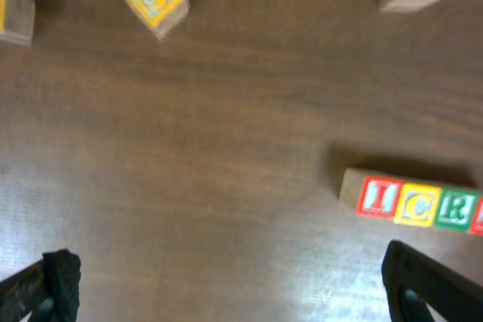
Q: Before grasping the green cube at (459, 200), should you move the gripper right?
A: yes
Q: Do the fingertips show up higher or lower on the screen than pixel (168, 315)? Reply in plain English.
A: The fingertips are higher in the picture.
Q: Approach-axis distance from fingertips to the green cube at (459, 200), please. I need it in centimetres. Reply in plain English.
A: Moving straight along its axis, the tool tip reaches the level of the green cube at (459, 200) after 11.1cm.
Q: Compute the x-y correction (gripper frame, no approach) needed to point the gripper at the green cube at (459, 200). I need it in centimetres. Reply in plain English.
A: The alignment correction needed for the green cube at (459, 200) in gripper coordinates is 18.0cm right and 5.0cm down.
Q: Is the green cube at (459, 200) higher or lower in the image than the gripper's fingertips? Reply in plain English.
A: The green cube at (459, 200) is higher in the image.
